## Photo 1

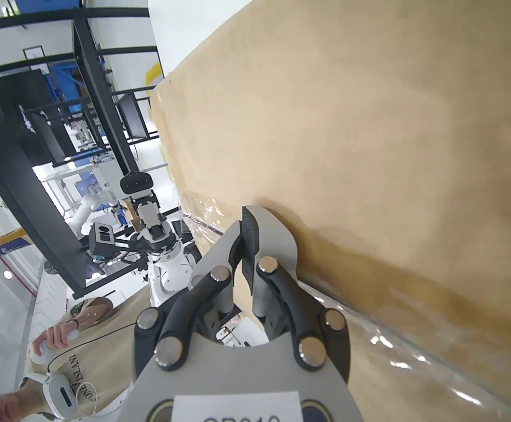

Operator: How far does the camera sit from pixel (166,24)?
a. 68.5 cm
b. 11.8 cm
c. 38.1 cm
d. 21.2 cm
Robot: c
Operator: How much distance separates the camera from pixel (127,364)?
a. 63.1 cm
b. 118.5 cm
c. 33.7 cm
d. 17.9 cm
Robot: a
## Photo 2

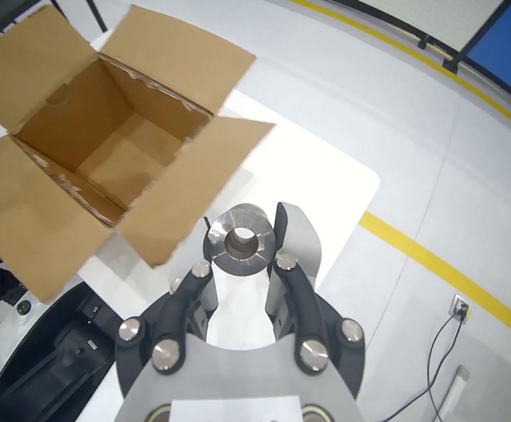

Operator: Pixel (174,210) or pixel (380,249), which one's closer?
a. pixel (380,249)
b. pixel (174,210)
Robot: b
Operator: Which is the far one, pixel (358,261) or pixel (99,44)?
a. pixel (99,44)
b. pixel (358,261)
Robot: b
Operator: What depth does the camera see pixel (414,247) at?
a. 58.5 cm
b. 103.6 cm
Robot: b
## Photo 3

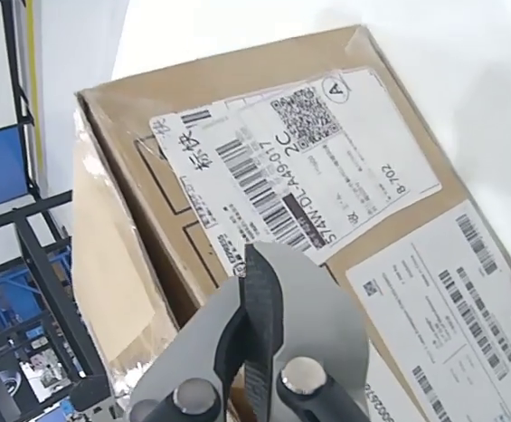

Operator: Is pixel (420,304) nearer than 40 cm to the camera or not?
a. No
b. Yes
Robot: b
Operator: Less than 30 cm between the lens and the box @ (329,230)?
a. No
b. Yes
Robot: b
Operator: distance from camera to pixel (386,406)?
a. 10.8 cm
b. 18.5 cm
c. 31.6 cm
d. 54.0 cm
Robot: b
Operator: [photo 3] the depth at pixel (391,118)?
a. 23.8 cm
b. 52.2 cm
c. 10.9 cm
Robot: a
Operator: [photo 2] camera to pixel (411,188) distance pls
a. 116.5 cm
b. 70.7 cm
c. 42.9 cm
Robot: a
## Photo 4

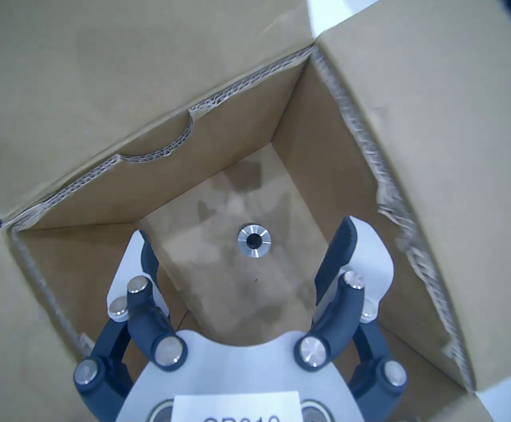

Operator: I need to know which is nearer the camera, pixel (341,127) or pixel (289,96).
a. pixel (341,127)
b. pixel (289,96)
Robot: a
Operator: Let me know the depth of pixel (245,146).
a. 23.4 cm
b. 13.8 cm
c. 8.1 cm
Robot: a
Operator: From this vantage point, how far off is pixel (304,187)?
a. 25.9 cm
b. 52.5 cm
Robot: a
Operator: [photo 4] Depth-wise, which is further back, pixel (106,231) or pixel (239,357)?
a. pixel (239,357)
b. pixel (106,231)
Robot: b
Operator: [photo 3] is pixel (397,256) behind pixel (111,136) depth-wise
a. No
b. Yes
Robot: b
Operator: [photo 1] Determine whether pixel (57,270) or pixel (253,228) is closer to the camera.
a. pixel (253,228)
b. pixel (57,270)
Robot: a
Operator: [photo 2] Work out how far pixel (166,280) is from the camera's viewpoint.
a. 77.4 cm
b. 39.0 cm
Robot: b
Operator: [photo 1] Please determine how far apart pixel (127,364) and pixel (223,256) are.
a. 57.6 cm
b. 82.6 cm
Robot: b
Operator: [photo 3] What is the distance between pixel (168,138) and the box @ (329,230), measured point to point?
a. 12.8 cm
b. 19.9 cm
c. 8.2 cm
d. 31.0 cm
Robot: c
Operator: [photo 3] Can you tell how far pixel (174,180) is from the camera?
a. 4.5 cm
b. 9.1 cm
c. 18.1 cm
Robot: c
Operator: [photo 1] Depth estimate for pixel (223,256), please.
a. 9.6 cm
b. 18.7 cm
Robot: a
